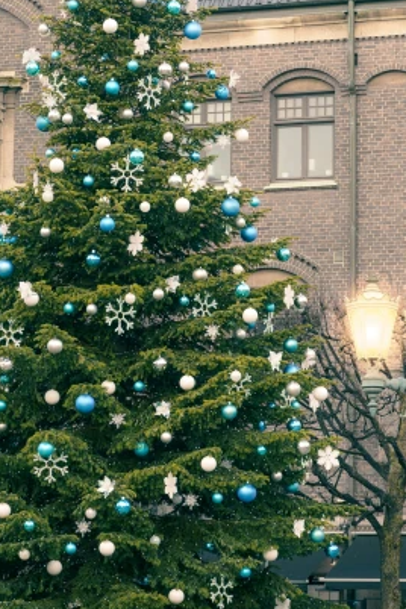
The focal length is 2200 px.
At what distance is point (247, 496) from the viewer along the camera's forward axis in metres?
26.2

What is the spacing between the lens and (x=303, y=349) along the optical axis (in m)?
28.0

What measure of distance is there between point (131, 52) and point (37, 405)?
480cm

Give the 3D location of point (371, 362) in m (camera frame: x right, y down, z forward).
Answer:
(1.62, 0.56, 21.18)

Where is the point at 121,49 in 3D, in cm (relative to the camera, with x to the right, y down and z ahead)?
(-104, -329, 2837)

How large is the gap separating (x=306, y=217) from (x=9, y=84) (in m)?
6.11

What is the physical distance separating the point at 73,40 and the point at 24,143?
1237 centimetres

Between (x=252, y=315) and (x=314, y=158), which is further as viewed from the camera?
(x=314, y=158)

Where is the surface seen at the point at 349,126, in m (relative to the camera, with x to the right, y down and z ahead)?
(2.59, -3.16, 39.20)

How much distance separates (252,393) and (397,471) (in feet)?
22.3

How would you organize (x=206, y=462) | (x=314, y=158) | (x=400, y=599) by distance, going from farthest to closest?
(x=314, y=158)
(x=400, y=599)
(x=206, y=462)

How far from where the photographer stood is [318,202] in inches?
1548

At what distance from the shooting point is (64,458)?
85.5 feet

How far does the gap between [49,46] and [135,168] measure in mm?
13729

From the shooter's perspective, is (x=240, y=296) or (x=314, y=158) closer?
(x=240, y=296)

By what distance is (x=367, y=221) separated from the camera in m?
39.1

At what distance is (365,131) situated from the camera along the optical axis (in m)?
39.2

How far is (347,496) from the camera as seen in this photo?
3333 cm

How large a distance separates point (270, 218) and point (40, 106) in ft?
38.2

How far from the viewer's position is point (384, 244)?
38.9 m

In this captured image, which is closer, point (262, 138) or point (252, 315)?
point (252, 315)

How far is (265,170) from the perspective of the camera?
39.6 m

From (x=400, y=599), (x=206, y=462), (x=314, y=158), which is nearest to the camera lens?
(x=206, y=462)
